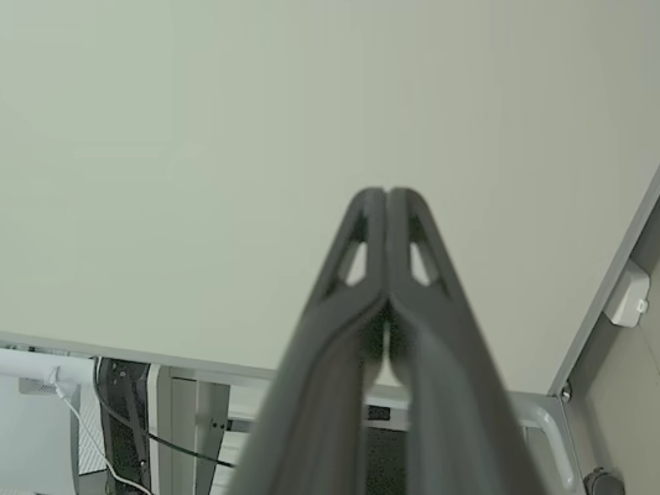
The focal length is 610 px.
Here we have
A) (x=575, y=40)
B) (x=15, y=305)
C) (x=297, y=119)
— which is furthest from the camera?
(x=15, y=305)

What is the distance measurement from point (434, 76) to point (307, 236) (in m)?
0.295

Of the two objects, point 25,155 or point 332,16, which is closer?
point 332,16

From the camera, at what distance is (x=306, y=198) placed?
0.830 metres

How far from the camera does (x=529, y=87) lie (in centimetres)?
70.7

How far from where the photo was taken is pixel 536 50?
679mm

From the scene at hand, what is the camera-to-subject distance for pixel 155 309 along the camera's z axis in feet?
3.199

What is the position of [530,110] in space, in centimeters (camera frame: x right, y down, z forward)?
(25.0, -17.1, 72.6)

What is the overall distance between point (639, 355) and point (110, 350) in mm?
836

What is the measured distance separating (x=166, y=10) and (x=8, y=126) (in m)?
0.269

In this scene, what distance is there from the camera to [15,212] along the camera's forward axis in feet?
2.866

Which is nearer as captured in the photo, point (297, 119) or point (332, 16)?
point (332, 16)

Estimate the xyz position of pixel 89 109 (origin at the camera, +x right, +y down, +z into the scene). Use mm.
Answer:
(-298, -173, 767)

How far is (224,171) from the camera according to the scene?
813mm

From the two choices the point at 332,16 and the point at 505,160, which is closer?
the point at 332,16

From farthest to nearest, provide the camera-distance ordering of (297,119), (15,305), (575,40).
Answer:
1. (15,305)
2. (297,119)
3. (575,40)

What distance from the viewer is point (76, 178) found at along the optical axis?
0.833 meters

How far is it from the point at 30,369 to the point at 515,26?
963 mm

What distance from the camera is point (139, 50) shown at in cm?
71.4

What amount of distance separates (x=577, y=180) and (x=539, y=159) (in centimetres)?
6.6

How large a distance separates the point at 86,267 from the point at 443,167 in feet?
1.769

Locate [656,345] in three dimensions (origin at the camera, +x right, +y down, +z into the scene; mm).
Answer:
(479, 146, 865)

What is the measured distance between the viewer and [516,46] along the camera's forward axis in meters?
0.677
